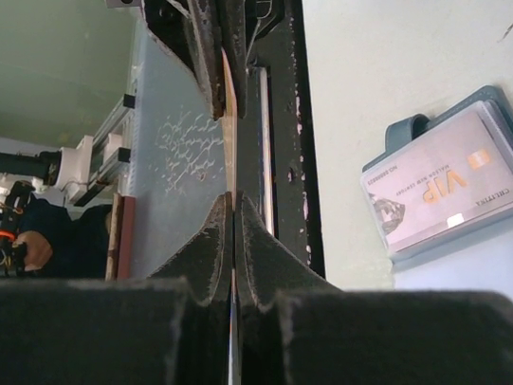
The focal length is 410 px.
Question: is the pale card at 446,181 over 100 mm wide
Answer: no

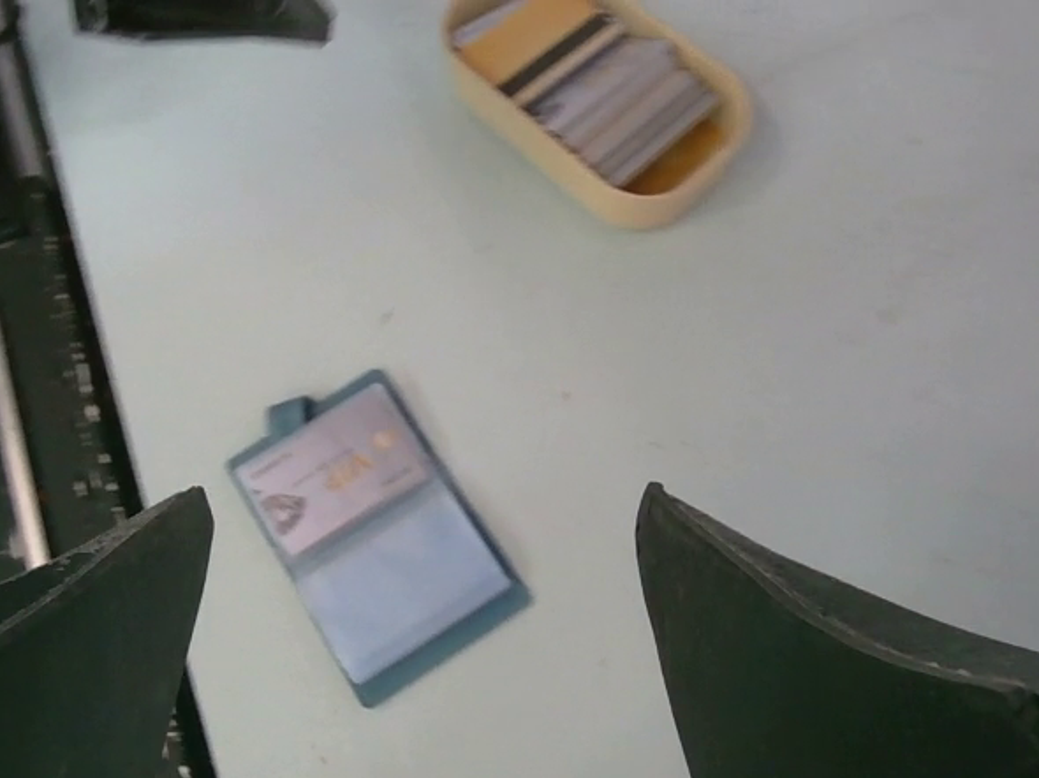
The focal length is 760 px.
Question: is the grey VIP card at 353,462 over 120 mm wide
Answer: no

